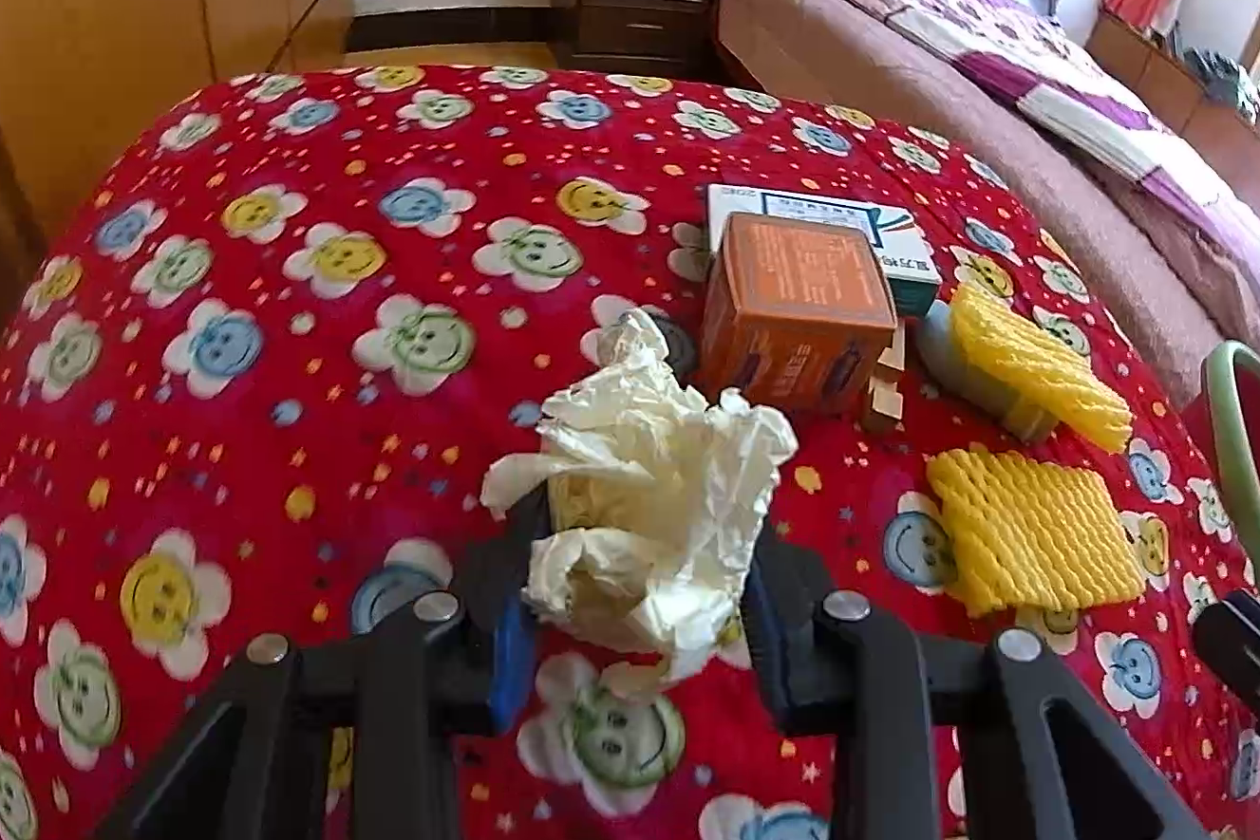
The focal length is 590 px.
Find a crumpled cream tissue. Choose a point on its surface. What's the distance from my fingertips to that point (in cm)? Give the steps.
Where the fingertips would meet: at (648, 499), depth ≈ 13.1 cm
Crumpled cream tissue: at (657, 480), depth ≈ 9.5 cm
Ahead = object depth − fingertip depth = 9.5 − 13.1 = -3.6 cm
Right of the fingertips ≈ 0.2 cm
Down from the fingertips ≈ -1.3 cm
Straight-line distance = √(ahead² + right² + down²) = √((-3.6)² + 0.2² + (-1.3)²) = 3.8 cm
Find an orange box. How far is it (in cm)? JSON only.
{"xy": [795, 314], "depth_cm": 15.3}
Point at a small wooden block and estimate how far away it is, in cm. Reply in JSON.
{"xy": [885, 395], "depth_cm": 18.3}
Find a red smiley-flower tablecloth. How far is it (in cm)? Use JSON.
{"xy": [277, 338], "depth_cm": 16.4}
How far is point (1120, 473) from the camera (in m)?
0.19
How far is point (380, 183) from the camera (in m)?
0.22
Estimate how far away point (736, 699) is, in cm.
12.1
